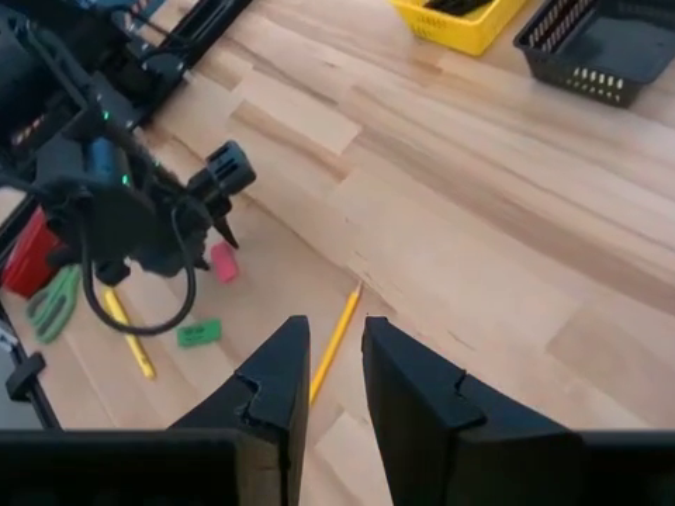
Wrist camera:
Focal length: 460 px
I want to know how far point (661, 357) is from the camera. No need to be exact.
approximately 0.33 meters
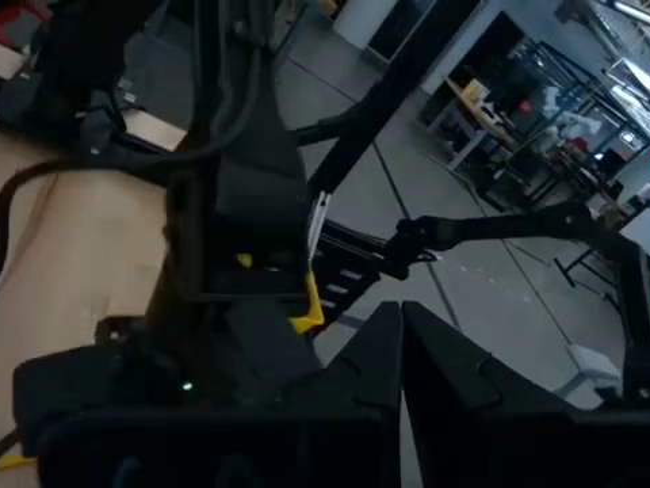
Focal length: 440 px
I want to know how far point (580, 187) is from the camera. No need to be exact.
approximately 4.81 meters
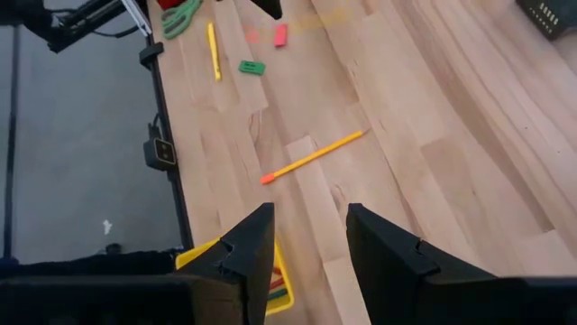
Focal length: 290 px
I want to know how far point (477, 136) is from the camera. No need to be exact.
approximately 0.39 meters
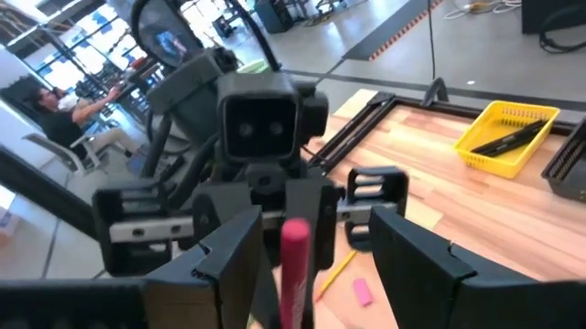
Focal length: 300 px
I want to know how far point (434, 189) is from the camera. No need to be exact.
approximately 0.60 meters
